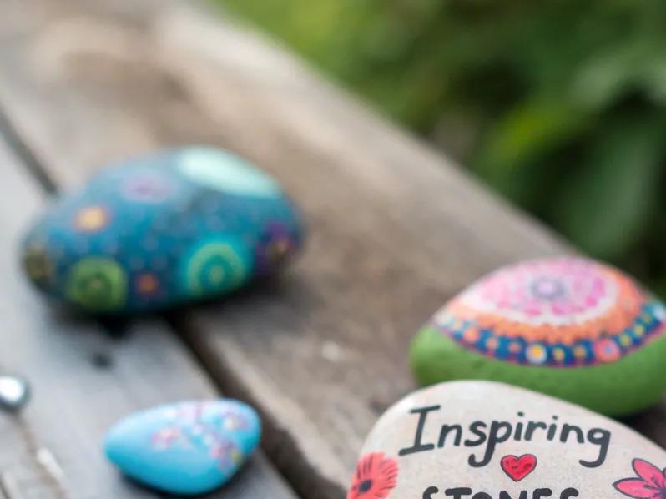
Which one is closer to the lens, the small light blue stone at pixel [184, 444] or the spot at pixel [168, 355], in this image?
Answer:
The small light blue stone at pixel [184, 444].
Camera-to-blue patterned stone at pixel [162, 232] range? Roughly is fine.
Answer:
52 cm.
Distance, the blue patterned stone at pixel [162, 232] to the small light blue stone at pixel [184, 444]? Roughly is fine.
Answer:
9 cm.
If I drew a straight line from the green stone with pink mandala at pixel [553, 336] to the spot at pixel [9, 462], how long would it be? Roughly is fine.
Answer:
15 cm.
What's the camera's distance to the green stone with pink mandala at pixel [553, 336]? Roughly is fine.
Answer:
45 cm.
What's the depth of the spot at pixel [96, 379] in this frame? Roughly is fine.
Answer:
50 cm.
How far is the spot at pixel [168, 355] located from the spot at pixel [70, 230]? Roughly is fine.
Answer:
5 cm.
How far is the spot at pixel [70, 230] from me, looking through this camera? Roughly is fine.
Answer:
52 cm.
